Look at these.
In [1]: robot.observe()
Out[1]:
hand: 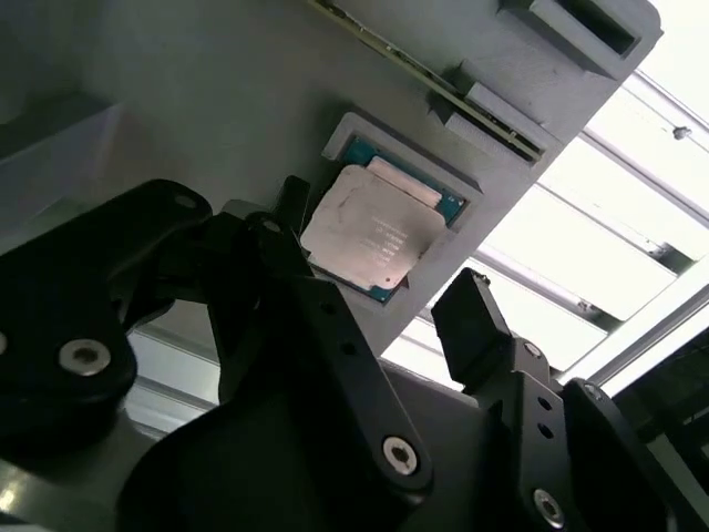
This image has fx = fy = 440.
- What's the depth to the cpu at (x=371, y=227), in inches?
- Somewhere near 6.3 in.
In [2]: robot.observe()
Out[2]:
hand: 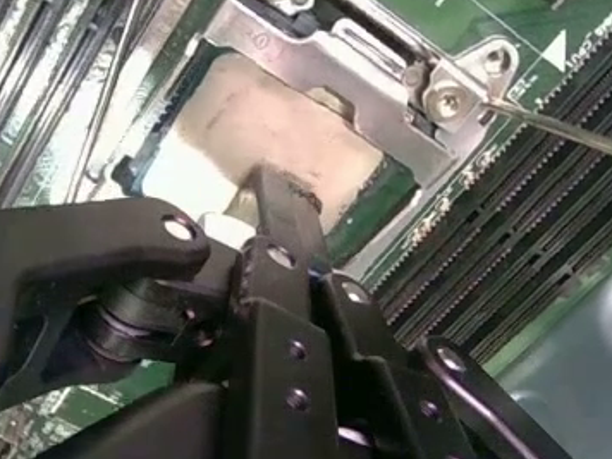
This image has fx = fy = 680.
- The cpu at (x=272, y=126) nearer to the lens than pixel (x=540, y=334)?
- yep
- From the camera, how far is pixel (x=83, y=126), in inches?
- 5.9 in.
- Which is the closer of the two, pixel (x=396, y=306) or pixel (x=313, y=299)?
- Pixel (x=313, y=299) is nearer the lens.
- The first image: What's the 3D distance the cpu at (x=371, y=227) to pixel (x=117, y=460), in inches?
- Approximately 4.5 in.
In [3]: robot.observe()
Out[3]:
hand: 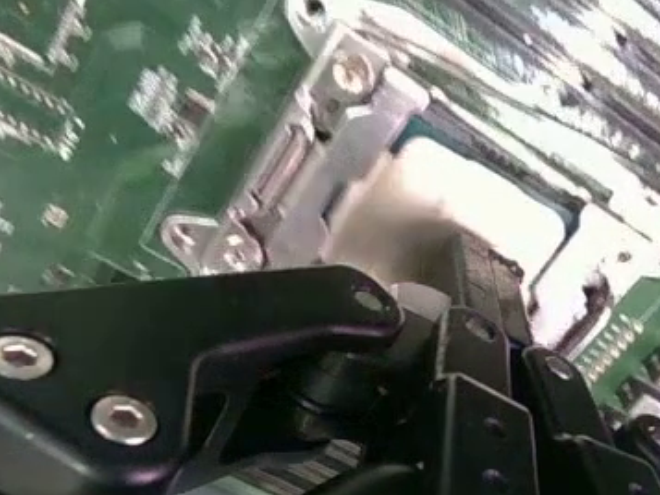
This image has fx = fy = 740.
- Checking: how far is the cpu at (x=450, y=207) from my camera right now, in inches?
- It's 6.0 in away.
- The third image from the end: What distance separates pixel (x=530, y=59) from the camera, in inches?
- I'd say 5.5 in.
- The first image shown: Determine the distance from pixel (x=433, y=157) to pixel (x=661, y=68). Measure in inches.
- Around 3.3 in, point to point.
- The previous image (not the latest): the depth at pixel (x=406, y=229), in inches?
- It's 6.6 in away.
